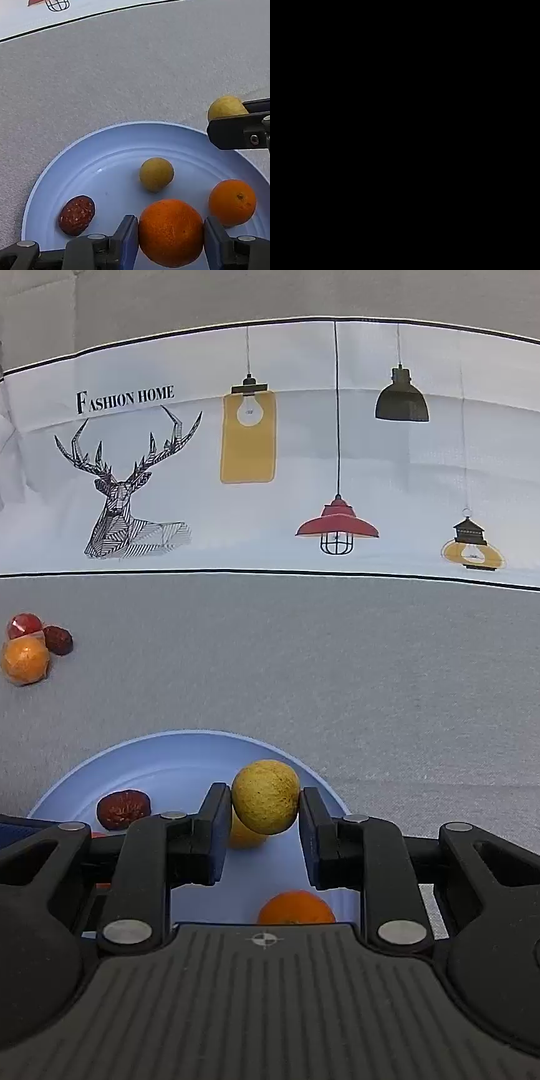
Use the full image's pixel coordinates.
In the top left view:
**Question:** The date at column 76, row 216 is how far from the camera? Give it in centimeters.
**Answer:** 22.0

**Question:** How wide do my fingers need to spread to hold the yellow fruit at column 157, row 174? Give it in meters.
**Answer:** 0.029

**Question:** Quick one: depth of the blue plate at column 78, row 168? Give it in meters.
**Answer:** 0.249

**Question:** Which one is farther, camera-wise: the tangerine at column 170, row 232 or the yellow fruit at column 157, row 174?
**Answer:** yellow fruit

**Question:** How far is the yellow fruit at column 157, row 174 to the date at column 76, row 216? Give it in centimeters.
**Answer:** 7.0

